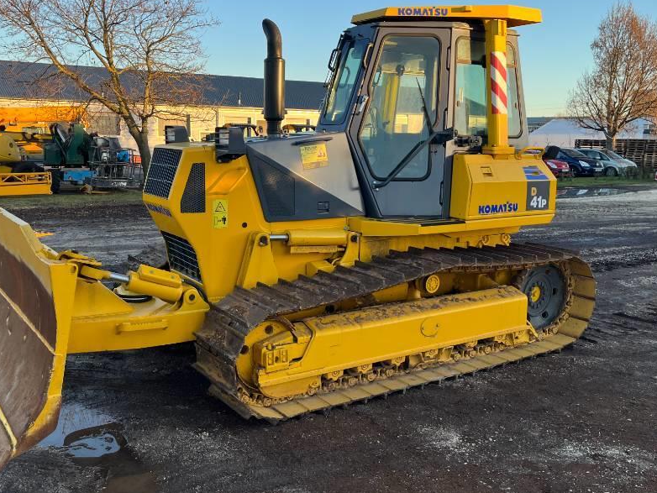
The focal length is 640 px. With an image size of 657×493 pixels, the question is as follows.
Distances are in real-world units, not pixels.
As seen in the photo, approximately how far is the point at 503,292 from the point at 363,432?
2.14m

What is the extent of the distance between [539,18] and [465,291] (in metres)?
2.53

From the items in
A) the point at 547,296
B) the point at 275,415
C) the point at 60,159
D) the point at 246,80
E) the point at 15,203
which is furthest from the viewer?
the point at 246,80

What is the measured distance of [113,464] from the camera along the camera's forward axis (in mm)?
4044

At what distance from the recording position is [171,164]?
5.02 m

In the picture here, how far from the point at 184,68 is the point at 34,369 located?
18.8m

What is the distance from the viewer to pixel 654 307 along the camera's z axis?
830 centimetres

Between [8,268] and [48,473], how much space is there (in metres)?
1.72

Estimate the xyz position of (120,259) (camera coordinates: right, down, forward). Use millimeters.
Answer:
(-3342, 203, 10152)

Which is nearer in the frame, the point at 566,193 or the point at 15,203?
the point at 15,203

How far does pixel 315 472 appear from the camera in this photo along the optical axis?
4.04 metres

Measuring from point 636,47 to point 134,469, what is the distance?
125 ft

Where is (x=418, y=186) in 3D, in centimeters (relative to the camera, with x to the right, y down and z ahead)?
(77, -51, 551)

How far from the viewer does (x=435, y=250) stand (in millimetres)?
5595

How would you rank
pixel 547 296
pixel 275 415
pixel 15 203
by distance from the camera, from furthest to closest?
pixel 15 203
pixel 547 296
pixel 275 415

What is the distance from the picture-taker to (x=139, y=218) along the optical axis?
15068 millimetres

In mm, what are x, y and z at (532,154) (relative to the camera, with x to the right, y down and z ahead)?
(1904, -862, 6113)

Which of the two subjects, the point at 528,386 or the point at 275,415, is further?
the point at 528,386

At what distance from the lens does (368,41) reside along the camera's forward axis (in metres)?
5.23

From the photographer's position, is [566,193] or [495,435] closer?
[495,435]

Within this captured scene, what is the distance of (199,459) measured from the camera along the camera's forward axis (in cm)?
413

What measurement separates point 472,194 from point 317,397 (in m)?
2.13

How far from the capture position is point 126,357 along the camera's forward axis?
5964 millimetres
